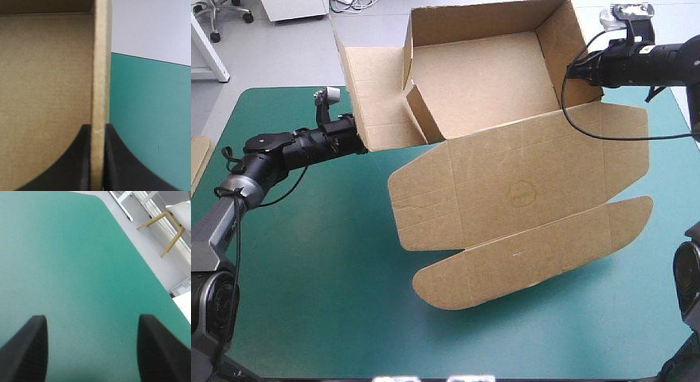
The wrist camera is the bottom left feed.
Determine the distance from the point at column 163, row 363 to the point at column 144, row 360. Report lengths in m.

0.023

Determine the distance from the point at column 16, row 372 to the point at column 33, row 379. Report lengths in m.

0.020

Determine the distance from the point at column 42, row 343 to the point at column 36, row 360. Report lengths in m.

0.009

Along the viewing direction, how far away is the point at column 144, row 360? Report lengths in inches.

4.3

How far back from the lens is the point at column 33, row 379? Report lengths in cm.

9.7

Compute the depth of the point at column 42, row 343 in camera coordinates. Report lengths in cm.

10.8

